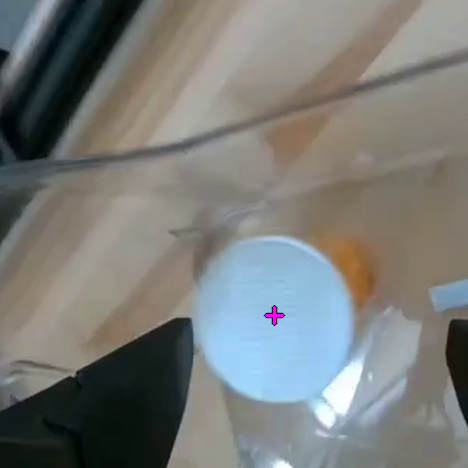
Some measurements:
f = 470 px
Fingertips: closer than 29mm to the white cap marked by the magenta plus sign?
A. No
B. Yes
B
